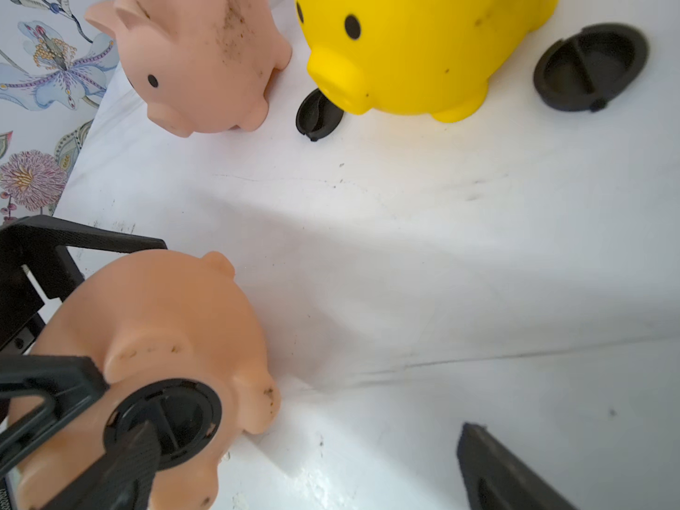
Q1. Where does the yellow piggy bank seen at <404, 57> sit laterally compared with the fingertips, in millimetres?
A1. I'd say 35 millimetres to the right.

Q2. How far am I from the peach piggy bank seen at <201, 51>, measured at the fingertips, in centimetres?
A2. 20.6 centimetres from the fingertips.

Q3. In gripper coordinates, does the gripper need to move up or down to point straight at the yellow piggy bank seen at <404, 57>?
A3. It's up in the gripper's frame.

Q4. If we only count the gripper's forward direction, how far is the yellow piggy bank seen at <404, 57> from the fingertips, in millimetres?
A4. 72 millimetres forward.

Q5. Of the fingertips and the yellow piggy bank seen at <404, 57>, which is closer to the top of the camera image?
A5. The yellow piggy bank seen at <404, 57> is nearer the top of the camera image than the fingertips.

